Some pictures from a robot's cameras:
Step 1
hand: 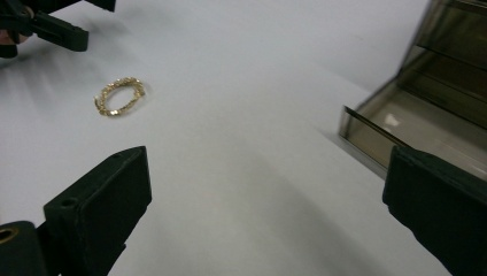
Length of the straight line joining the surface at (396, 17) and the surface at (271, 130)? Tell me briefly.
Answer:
Looks like 18.5 cm.
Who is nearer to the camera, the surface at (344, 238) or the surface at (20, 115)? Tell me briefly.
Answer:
the surface at (344, 238)
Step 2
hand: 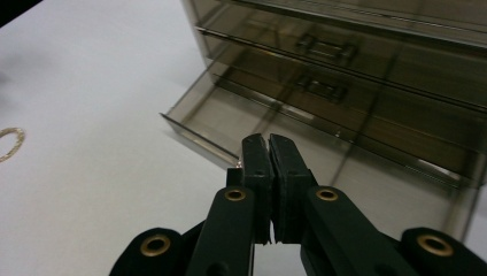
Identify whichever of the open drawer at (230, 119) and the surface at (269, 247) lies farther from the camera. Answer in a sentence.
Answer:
The more distant is the open drawer at (230, 119).
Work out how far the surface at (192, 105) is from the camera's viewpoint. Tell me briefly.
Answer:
Estimated at 24.8 cm.
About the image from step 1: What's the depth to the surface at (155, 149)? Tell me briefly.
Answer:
Approximately 19.6 cm.
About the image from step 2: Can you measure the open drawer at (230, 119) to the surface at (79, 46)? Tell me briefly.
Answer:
Roughly 27.6 cm.
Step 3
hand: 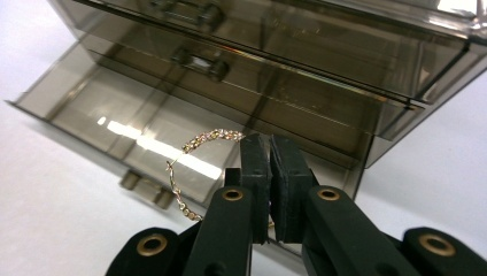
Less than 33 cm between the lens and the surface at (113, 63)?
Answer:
Yes.
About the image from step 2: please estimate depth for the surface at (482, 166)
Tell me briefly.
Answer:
16.1 cm from the camera.
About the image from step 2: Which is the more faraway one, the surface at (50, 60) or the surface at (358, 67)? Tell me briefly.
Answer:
Probably the surface at (50, 60).
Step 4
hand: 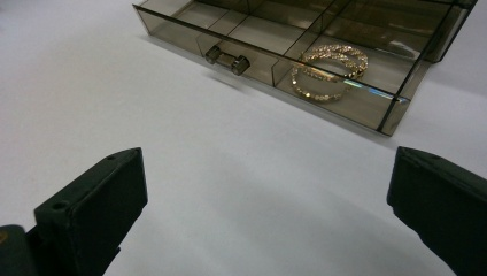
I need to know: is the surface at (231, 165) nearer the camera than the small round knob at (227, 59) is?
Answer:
Yes.
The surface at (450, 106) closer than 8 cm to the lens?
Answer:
No.
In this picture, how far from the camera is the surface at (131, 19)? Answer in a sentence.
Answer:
It's 27.0 cm away.
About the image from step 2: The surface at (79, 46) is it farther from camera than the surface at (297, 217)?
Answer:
Yes.
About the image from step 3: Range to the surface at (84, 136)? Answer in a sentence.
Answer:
The depth is 18.4 cm.
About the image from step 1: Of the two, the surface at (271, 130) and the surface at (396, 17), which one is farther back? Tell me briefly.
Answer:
Looks like the surface at (396, 17).
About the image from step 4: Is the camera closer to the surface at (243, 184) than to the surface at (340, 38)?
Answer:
Yes.
